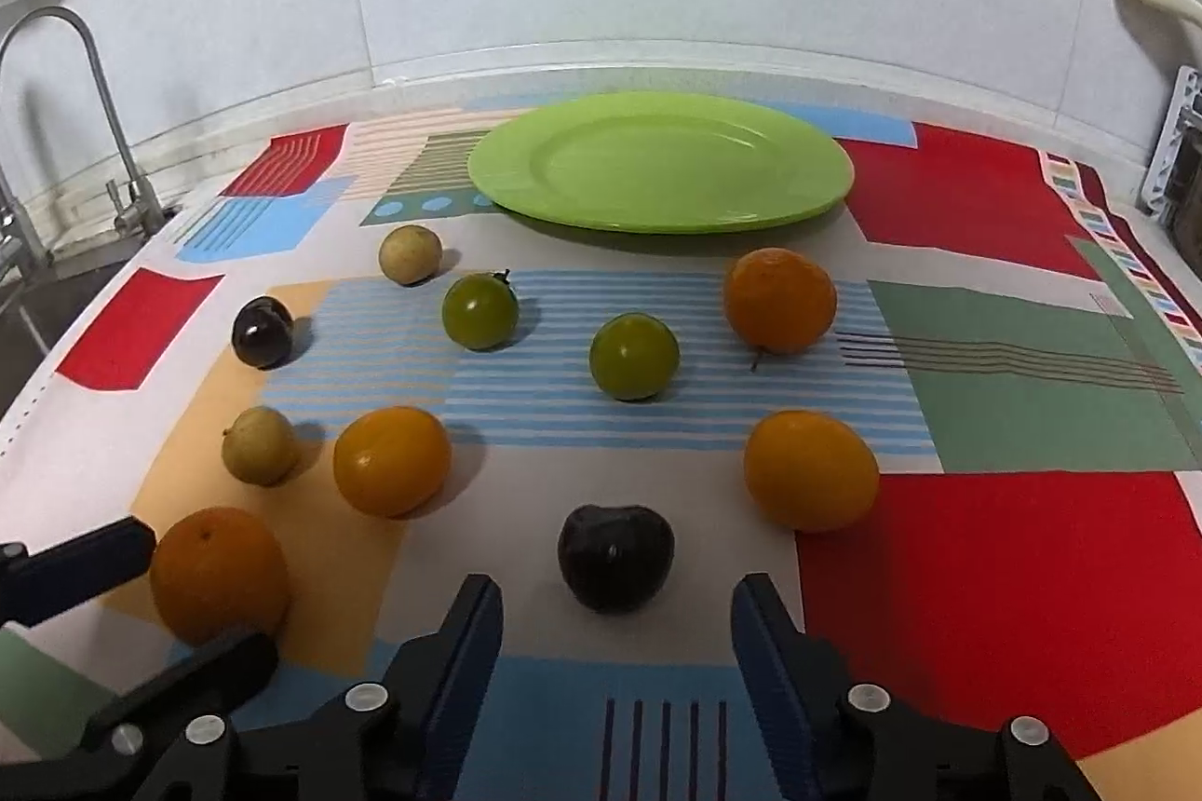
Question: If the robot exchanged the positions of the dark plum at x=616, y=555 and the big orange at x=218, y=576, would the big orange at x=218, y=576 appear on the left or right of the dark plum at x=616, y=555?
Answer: right

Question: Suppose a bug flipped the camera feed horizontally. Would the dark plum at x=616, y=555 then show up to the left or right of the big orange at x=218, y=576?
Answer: left

